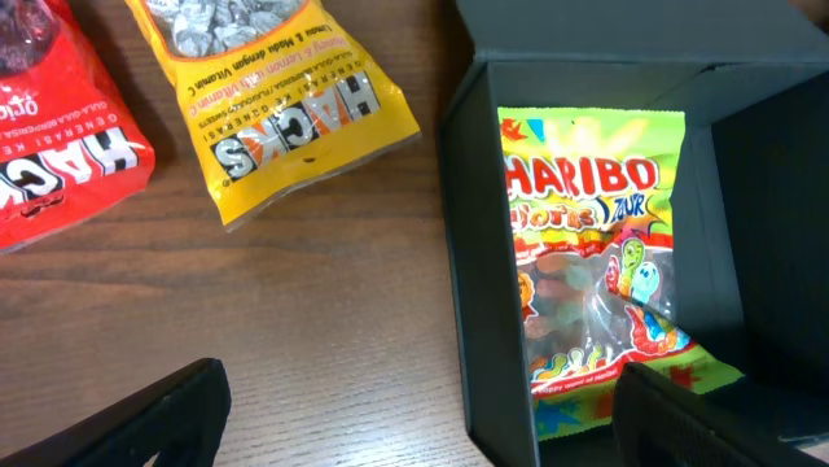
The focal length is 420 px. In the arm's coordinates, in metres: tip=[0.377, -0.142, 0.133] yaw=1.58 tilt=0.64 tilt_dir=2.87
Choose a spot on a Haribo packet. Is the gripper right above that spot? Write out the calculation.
Haribo packet: pixel (591, 157)
Where the gripper would land: (363, 335)
Offset right in the image ≈ 0.126 m
Offset up in the image ≈ 0.103 m
Image right, in the arm's axes = (cos(yaw), sin(yaw)) = (cos(1.58), sin(1.58)) = (-0.009, 1.000)
Image up, in the arm's axes = (-sin(yaw), cos(yaw)) = (-1.000, -0.009)
Move = offset right · image right + offset up · image up = 0.126 · (-0.009, 1.000) + 0.103 · (-1.000, -0.009) = (-0.104, 0.125) m
New position = tip + move = (0.377, -0.142) + (-0.104, 0.125) = (0.273, -0.017) m
Length of the move = √((-0.104)² + 0.125²) = 0.163 m
Lined up (within 0.02 m)? 0.163 ≥ 0.02, so no
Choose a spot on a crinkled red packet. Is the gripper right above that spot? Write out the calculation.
Crinkled red packet: pixel (75, 151)
Where the gripper would land: (363, 335)
Offset right in the image ≈ -0.136 m
Offset up in the image ≈ 0.084 m
Image right, in the arm's axes = (cos(yaw), sin(yaw)) = (cos(1.58), sin(1.58)) = (-0.009, 1.000)
Image up, in the arm's axes = (-sin(yaw), cos(yaw)) = (-1.000, -0.009)
Move = offset right · image right + offset up · image up = -0.136 · (-0.009, 1.000) + 0.084 · (-1.000, -0.009) = (-0.083, -0.137) m
New position = tip + move = (0.377, -0.142) + (-0.083, -0.137) = (0.294, -0.279) m
Length of the move = √((-0.083)² + (-0.137)²) = 0.160 m
Lined up (within 0.02 m)? 0.160 ≥ 0.02, so no
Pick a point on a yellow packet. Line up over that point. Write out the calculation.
Yellow packet: pixel (294, 108)
Where the gripper would land: (363, 335)
Offset right in the image ≈ -0.042 m
Offset up in the image ≈ 0.115 m
Image right, in the arm's axes = (cos(yaw), sin(yaw)) = (cos(1.58), sin(1.58)) = (-0.009, 1.000)
Image up, in the arm's axes = (-sin(yaw), cos(yaw)) = (-1.000, -0.009)
Move = offset right · image right + offset up · image up = -0.042 · (-0.009, 1.000) + 0.115 · (-1.000, -0.009) = (-0.115, -0.043) m
New position = tip + move = (0.377, -0.142) + (-0.115, -0.043) = (0.262, -0.185) m
Length of the move = √((-0.115)² + (-0.043)²) = 0.123 m
Lined up to begin with (within 0.02 m)? 0.123 ≥ 0.02, so no
